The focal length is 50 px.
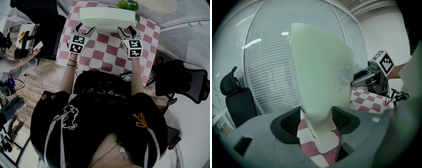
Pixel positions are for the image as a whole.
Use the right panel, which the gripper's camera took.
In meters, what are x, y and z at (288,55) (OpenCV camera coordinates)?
(-0.219, -0.210, 0.311)

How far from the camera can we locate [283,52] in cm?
29.0

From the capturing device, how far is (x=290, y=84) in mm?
363

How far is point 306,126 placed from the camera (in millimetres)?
204

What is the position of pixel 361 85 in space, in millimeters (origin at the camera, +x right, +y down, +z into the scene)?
(164, 7, 147)

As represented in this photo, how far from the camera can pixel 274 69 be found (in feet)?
0.948

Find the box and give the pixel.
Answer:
(320, 76)

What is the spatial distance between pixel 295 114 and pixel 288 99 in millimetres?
385

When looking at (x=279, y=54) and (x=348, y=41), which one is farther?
(x=348, y=41)

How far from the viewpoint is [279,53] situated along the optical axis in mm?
281

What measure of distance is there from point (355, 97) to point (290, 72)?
580 mm

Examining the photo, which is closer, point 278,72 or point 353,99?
point 278,72

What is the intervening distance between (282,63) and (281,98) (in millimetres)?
276

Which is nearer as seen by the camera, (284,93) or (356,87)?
(356,87)

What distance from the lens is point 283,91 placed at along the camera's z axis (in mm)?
347

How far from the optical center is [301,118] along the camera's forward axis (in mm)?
261

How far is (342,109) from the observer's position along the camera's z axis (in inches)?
2.54

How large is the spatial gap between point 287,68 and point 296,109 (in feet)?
1.162
